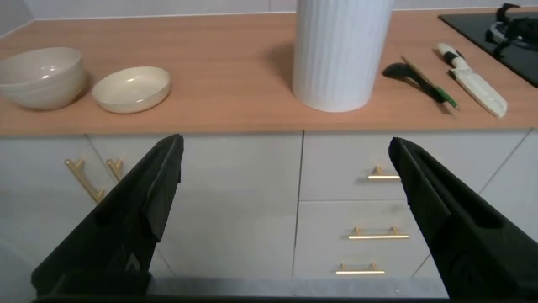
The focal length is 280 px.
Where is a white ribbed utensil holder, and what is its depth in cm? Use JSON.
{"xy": [342, 25], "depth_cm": 35.7}
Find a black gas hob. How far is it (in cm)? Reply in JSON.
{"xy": [503, 32], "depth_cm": 67.0}
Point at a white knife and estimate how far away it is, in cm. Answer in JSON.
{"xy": [479, 88], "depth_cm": 48.8}
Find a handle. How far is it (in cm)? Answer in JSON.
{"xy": [76, 167], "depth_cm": 51.9}
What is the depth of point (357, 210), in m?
0.637
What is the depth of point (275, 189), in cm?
57.6
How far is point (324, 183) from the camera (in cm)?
56.0
